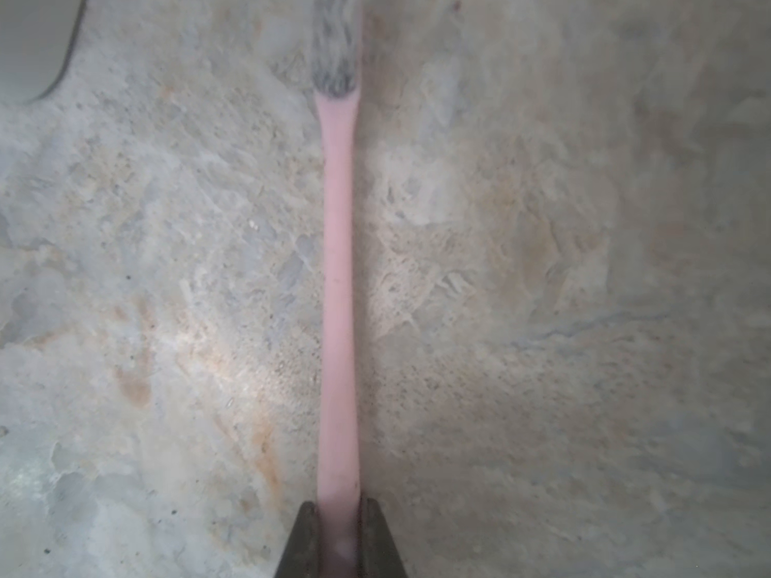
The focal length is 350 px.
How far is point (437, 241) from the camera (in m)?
0.09
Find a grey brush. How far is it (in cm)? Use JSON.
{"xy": [337, 46], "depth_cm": 7.8}
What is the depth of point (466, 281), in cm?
8.8
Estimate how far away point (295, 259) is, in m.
0.09
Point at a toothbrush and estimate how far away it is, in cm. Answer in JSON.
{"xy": [340, 108], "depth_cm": 8.1}
